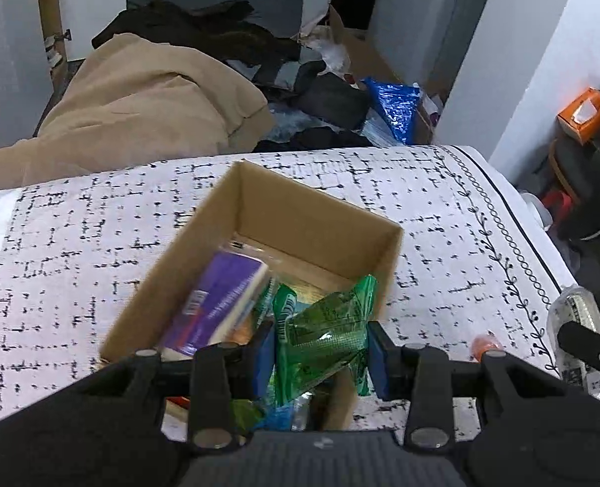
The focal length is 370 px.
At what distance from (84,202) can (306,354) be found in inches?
13.99

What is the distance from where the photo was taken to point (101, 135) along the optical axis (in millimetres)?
492

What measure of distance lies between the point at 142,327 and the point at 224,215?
0.406 feet

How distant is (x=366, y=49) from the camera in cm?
143.0

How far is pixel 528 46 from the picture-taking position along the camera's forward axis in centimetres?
61.1

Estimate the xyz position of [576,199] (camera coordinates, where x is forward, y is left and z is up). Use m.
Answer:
(0.649, -0.614, 0.096)

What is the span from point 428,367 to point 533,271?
38.9 centimetres

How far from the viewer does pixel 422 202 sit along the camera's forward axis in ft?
1.41

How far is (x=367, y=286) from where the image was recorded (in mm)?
143

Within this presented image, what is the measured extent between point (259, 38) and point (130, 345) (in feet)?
4.38

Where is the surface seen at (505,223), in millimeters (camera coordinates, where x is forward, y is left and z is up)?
(428, -267, 26)

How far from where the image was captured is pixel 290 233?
33.7 centimetres

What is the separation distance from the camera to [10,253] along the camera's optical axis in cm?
31.3

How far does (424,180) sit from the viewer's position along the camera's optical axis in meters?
0.45

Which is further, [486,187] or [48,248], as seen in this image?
[486,187]

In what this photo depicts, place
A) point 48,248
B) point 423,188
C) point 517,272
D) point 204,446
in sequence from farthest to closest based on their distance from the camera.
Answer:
point 423,188 → point 517,272 → point 48,248 → point 204,446

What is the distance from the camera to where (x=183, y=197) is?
1.290 ft

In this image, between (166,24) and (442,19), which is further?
(166,24)

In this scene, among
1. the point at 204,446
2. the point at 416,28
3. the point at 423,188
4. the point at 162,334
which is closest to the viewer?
the point at 204,446

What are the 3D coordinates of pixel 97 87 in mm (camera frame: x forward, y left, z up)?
(628, 422, 317)

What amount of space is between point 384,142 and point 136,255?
95.2 centimetres

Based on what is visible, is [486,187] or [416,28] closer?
[486,187]

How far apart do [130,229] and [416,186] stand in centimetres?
33.7
